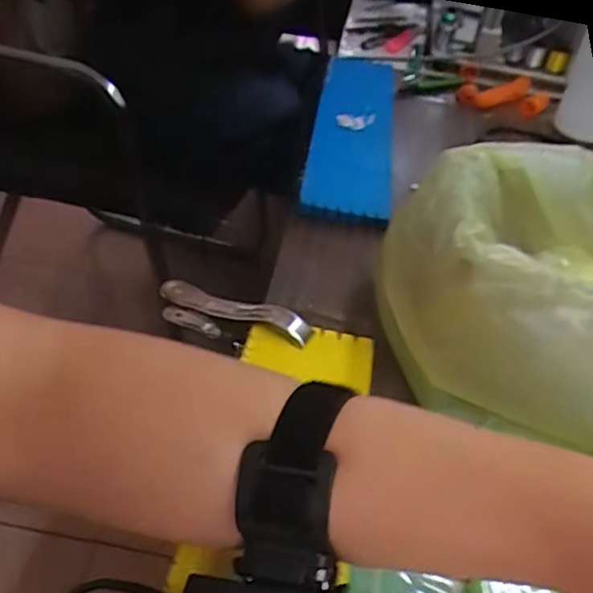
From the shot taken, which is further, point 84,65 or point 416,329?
point 84,65

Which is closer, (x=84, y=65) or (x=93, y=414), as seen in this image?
(x=93, y=414)

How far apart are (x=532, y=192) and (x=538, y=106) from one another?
389 millimetres

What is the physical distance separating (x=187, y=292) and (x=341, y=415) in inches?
9.45

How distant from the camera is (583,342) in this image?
1.060 feet

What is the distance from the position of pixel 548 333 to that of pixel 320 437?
0.518 feet

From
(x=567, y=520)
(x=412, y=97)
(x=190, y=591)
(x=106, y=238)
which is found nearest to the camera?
(x=567, y=520)

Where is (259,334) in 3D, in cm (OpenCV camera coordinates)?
(-2.4, 2.5, 40.5)

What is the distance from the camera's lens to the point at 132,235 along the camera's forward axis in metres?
1.638

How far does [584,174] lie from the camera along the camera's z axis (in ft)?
1.342

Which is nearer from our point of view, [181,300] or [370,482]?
[370,482]

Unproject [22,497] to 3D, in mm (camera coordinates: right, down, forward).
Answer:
(-113, 83, 257)

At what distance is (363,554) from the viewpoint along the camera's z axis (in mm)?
242

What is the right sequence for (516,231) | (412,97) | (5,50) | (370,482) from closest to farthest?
(370,482), (516,231), (412,97), (5,50)

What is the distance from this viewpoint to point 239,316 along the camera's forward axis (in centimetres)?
42.4

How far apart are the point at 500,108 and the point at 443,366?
476mm

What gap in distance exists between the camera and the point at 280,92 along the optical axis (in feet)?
3.217

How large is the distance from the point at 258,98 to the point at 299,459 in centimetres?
83.7

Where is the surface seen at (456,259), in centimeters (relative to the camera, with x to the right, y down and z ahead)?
(8.6, -2.0, 33.2)

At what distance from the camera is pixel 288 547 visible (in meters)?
0.234

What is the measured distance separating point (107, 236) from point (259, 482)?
155.2 centimetres

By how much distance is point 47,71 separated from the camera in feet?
2.675

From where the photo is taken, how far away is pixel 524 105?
739mm
